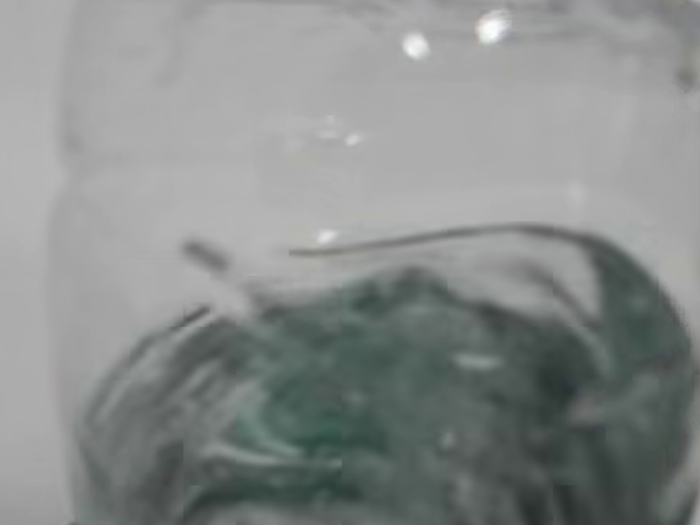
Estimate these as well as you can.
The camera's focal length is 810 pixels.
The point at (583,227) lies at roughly 14.1 inches from the camera.
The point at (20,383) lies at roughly 9.4 inches from the camera.
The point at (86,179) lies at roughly 14.6 inches from the camera.
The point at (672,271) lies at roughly 13.0 inches from the camera.
